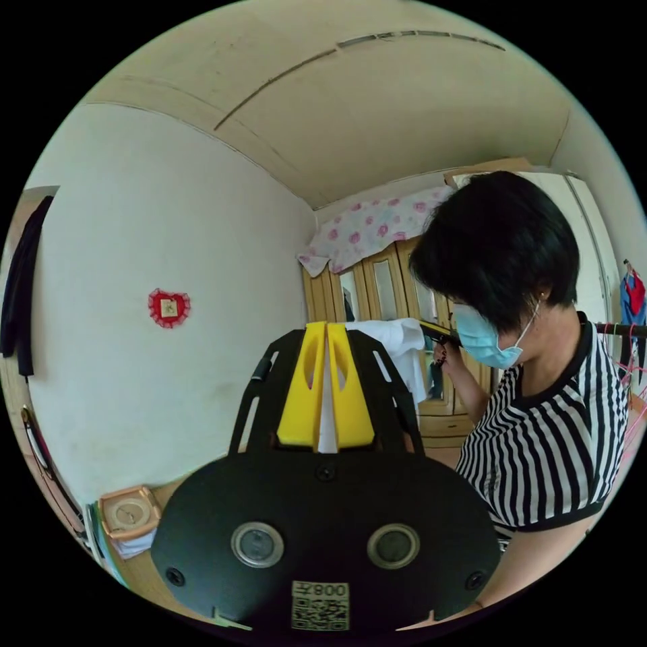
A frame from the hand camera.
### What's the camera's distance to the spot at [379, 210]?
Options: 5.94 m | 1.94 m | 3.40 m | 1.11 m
1.94 m

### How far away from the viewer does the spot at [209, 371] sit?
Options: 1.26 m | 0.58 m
1.26 m

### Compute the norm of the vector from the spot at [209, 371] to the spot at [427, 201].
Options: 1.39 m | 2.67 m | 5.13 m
2.67 m

